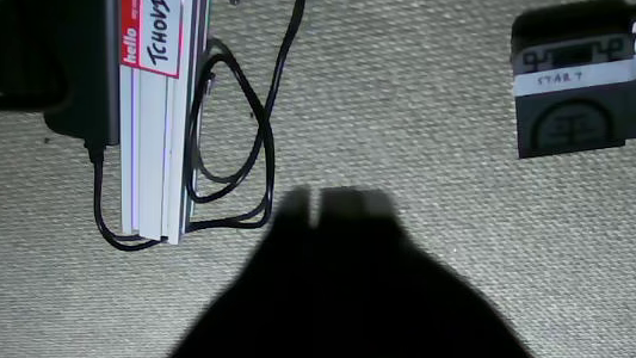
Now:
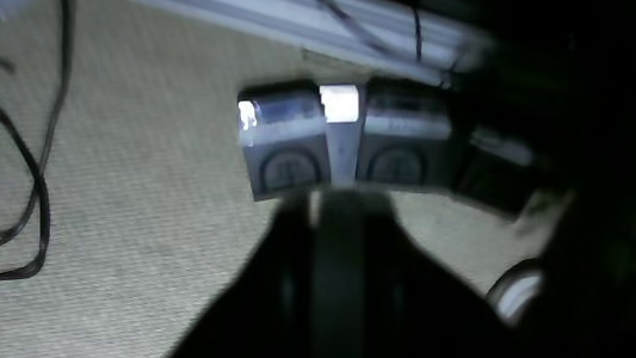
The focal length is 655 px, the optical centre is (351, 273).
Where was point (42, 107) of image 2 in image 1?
[270, 42]
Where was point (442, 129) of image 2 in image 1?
out of view
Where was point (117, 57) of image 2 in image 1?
out of view
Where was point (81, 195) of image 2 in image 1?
[310, 141]
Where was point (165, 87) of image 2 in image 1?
[418, 14]
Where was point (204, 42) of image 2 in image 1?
out of view
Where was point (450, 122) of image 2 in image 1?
out of view
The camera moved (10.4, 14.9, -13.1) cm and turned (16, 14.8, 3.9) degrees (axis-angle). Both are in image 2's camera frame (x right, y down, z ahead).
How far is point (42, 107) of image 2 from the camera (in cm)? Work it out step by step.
Same point in image 1: (270, 42)
Lens distortion: small
Without the rotation = (270, 42) rotated by (-16, -14.8, -3.9) degrees = (88, 238)
Parallax in y = 238 - 107 = 131 px
Pixels from centre = 238 - 273 = -35 px
Depth = (focal length · move down - pixels from centre · move ahead) / parallax = (655 · 14.9 - (-35) · (-13.1)) / 131 = (9759.5 - 458.5) / 131 = 9301 / 131 = 71.0 cm
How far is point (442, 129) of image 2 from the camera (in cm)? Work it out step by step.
Same point in image 1: out of view, so can't triangulate
Depth ≈ 73.7 cm
